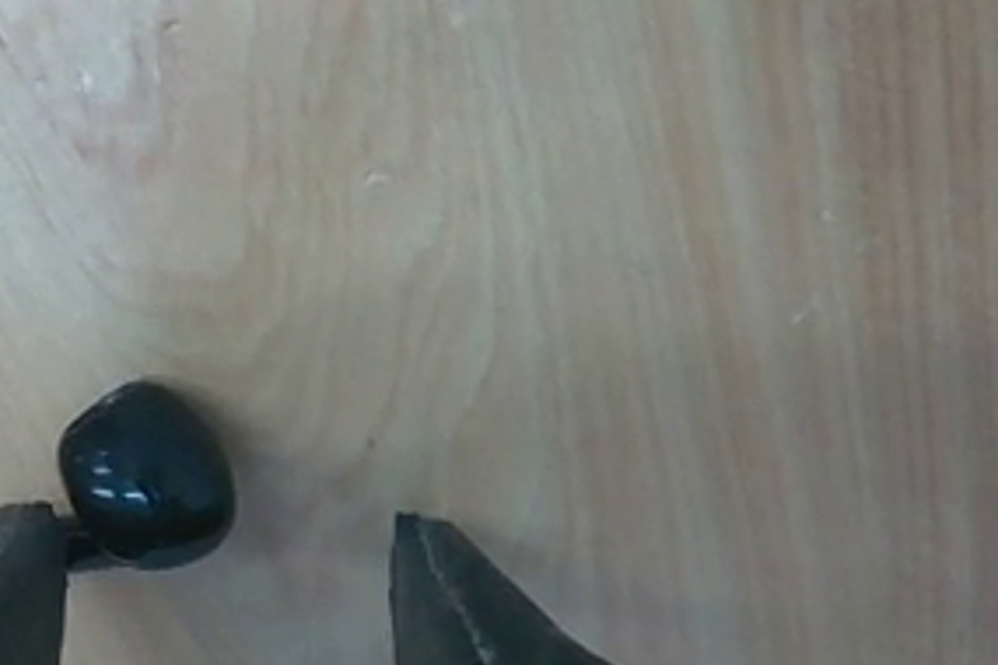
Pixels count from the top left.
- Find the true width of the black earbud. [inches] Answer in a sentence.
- From the image, the width of the black earbud is estimated at 0.6 inches.
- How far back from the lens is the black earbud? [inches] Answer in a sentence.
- The depth of the black earbud is 5.7 inches.
